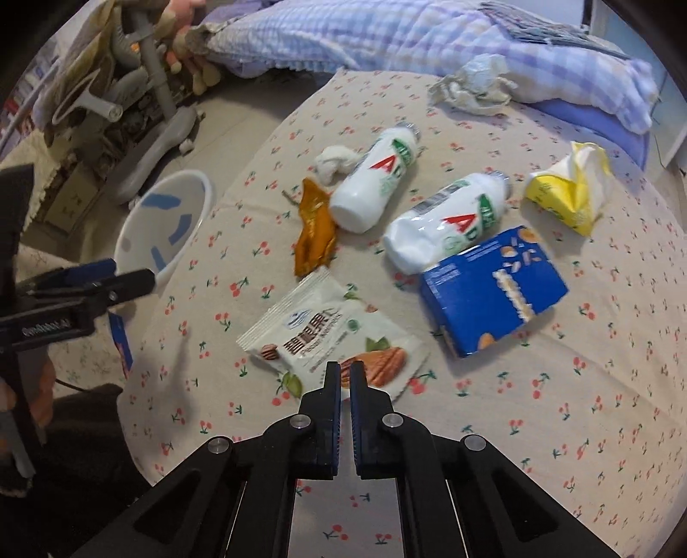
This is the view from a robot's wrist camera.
(1) Imagine sliding the blue carton located at (494, 288) to where the orange peel located at (316, 227) is: how far left/right, up/down and forward/back does it go, by the camera's axes? [millimetres] Use signs: + is right and down and forward.
Solution: [-109, -45, +47]
(2) How must the blue carton located at (494, 288) translate in the camera frame (left/right, up/down, forward/back) to arrive where the tissue wad located at (335, 163) is? [millimetres] Use signs: + is right and down and forward.
Solution: [-97, -108, +63]
(3) When the orange peel is moved to the white pecan-kernel packet, is the motion up or down in the image?
Solution: down
(4) Would a person carrying the blue carton located at (494, 288) over to the white pecan-kernel packet have to move it toward the right or the left side of the photo?
Solution: left
(5) Is the orange peel narrower than 60 mm or not?
Solution: yes
